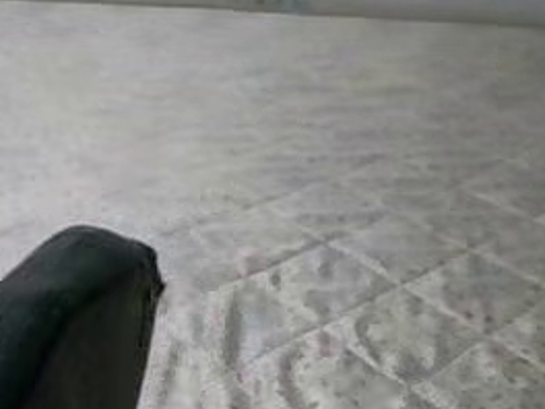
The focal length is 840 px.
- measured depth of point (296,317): 0.71 m.
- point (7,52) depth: 1.22 m.
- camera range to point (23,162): 0.95 m.
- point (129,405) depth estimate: 0.10 m.
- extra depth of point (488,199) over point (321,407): 0.25 m.
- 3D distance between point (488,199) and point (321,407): 0.35 m.
